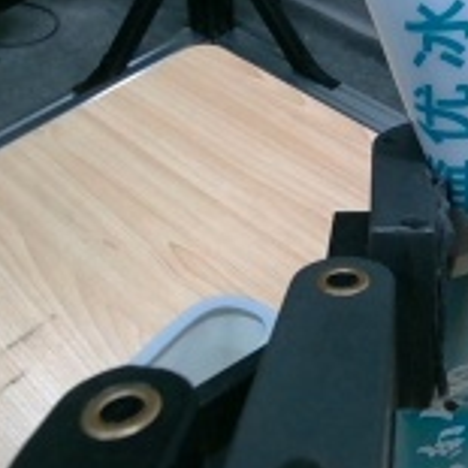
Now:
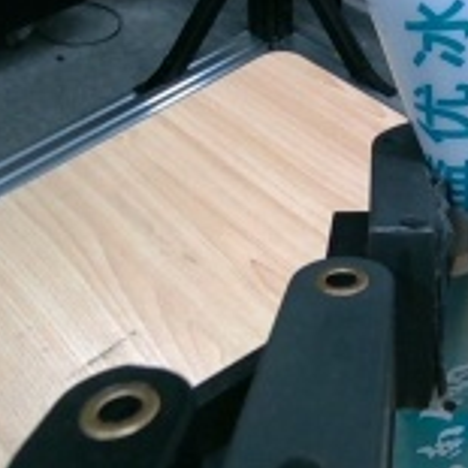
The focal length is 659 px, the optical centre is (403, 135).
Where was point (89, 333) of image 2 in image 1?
[8, 319]
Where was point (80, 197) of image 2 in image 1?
[0, 191]
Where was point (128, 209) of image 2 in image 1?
[49, 201]
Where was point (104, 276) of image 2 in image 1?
[24, 264]
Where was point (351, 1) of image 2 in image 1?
out of view
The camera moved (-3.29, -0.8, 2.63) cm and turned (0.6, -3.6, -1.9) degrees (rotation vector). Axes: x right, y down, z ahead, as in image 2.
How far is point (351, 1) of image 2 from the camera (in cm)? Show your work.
In image 1: out of view, so can't triangulate
Depth ≈ 177.7 cm
